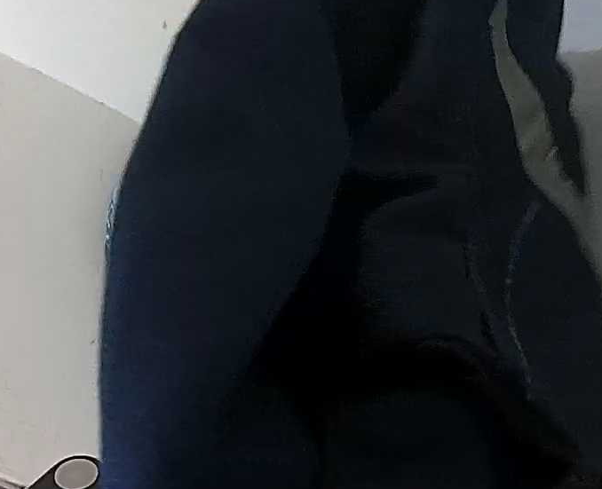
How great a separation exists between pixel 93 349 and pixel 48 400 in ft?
0.558

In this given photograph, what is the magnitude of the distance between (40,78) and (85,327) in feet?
2.496

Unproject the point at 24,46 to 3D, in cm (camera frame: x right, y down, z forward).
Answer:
(-84.5, -56.4, 141.6)

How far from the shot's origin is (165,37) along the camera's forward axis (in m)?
1.366

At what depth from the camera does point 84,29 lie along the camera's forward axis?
1.360 metres

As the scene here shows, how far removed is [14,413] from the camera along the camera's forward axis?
1.007 m

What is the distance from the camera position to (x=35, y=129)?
135.4cm

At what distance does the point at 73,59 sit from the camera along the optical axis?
1.445 meters

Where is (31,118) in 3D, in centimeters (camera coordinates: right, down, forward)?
(-75.6, -32.7, 136.2)

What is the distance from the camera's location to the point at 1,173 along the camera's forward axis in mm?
1238

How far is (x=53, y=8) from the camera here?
1.306 m

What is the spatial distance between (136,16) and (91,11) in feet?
0.451

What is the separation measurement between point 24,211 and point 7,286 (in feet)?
0.678

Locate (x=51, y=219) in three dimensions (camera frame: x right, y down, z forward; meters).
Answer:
(-0.624, -0.047, 1.270)

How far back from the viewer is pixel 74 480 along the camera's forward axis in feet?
0.231

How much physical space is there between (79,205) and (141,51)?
18.10 inches

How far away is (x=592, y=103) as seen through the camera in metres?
0.316
